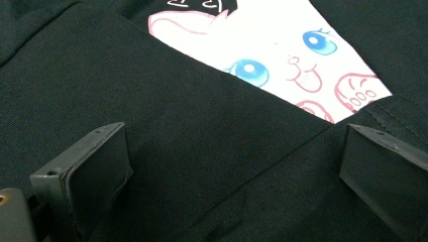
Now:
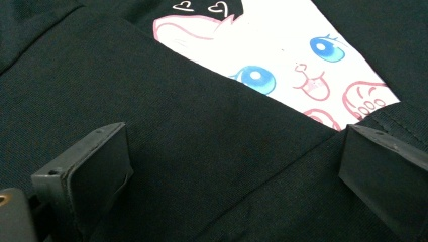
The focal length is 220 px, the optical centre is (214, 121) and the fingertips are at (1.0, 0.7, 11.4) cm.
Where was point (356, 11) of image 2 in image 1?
[348, 5]
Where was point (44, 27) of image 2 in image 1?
[41, 23]
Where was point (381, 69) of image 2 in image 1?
[372, 61]
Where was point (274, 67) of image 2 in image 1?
[267, 60]
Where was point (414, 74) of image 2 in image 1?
[404, 65]
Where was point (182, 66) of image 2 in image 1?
[177, 60]
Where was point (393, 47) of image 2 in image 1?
[384, 40]
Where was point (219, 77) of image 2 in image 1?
[214, 70]
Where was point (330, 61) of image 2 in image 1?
[322, 53]
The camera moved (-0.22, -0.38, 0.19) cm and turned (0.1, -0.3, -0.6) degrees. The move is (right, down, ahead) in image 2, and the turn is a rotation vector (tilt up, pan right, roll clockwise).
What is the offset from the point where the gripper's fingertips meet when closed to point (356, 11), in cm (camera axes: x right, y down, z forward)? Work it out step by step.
Same point in image 1: (348, 5)
Lens distortion: small
Corrected for the turn = (348, 5) rotated by (-0.1, 0.3, 0.6) degrees = (351, 7)
Disparity in x = 351 - 356 = -5 px, too small to triangulate
Estimated depth ~ 14.5 cm
Right of the camera = (x - centre x) * depth / focal length = (356 - 214) * 14.5 / 220 = 9.4 cm
Down from the camera = (y - centre y) * depth / focal length = (11 - 121) * 14.5 / 220 = -7.2 cm
Offset = (right, down, depth) - fingertips = (9.4, -7.2, 14.5) - (1.0, 0.7, 11.4) = (8.4, -7.9, 3.1) cm
Between the fingers? no
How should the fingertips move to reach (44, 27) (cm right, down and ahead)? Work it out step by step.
Same point in image 1: (41, 23)
Lens distortion: small
Corrected for the turn = (41, 23) rotated by (-0.1, 0.3, 0.6) degrees = (44, 22)
Disparity in y = 22 - 27 = -5 px, too small to triangulate
Estimated depth ~ 12.7 cm
Right of the camera = (x - centre x) * depth / focal length = (44 - 214) * 12.7 / 220 = -9.8 cm
Down from the camera = (y - centre y) * depth / focal length = (27 - 121) * 12.7 / 220 = -5.4 cm
Offset = (right, down, depth) - fingertips = (-9.8, -5.4, 12.7) - (1.0, 0.7, 11.4) = (-10.8, -6.1, 1.3) cm
Between the fingers? no
